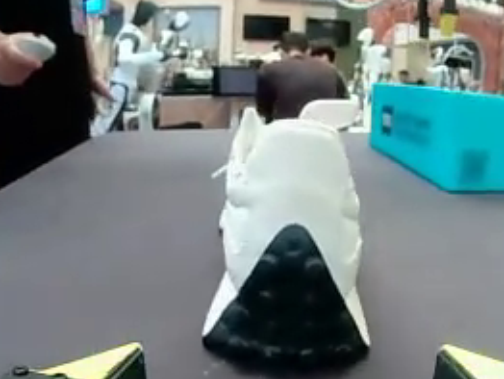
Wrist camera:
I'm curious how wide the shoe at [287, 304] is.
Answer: 6.8 centimeters
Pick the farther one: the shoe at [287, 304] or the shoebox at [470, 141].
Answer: the shoebox
